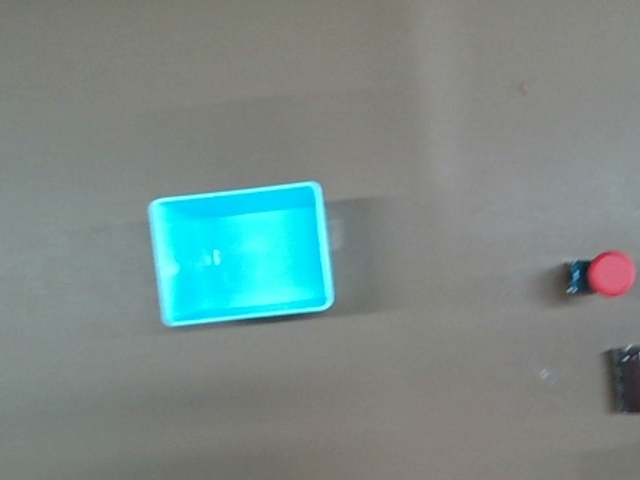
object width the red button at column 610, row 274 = 39 millimetres.
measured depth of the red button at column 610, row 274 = 464 millimetres.
